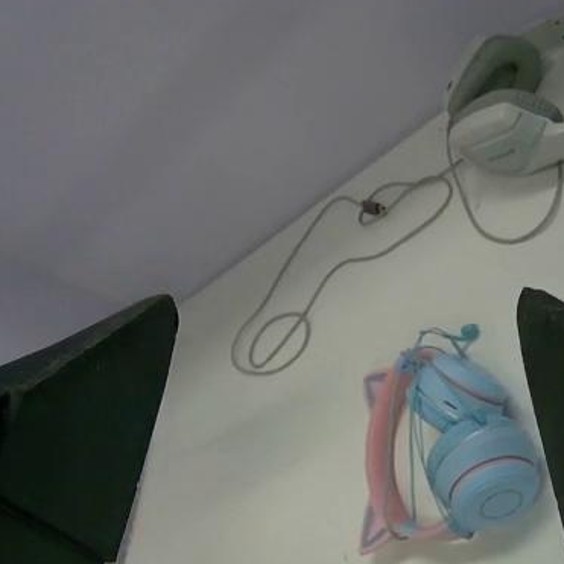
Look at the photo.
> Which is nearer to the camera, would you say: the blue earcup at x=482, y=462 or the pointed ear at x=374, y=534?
The blue earcup is closer.
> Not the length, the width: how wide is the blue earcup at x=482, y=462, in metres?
Probably around 0.080 m.
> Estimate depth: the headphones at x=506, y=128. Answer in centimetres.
Close to 57.2 cm.
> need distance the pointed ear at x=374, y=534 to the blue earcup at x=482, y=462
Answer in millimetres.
I get 159 mm.
